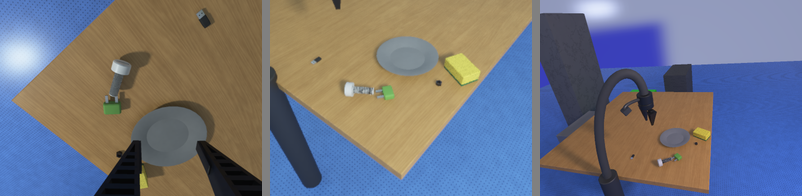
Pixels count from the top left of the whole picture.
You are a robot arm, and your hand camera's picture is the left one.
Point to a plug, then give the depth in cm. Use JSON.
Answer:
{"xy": [203, 19], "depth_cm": 32.1}

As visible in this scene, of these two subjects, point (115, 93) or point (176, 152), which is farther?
point (176, 152)

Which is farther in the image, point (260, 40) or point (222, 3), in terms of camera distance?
point (260, 40)

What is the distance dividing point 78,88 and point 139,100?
0.465 ft

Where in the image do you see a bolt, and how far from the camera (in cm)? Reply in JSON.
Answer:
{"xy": [119, 70], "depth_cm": 33.2}

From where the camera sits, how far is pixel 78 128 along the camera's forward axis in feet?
1.43

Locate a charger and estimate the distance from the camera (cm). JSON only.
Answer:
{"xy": [112, 106], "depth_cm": 38.8}

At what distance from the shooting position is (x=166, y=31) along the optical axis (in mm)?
337

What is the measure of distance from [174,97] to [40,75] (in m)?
0.30

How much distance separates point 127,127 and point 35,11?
843mm

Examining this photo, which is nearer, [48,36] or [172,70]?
[172,70]

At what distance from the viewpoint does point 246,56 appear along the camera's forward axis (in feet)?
1.19

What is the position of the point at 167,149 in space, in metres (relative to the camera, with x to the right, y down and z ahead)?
(0.100, 0.140, 0.467)

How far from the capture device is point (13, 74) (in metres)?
1.03

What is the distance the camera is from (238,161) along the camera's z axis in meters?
0.50

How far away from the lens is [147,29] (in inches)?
13.18

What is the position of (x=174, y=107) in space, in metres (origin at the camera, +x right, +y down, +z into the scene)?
(0.100, 0.023, 0.395)

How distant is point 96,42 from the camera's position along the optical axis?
0.34m

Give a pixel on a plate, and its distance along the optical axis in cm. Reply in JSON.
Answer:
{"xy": [169, 135], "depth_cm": 44.7}

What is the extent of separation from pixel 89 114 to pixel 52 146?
104.8 cm

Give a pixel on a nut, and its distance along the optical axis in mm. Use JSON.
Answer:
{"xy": [119, 153], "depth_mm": 465}

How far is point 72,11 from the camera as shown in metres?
0.89
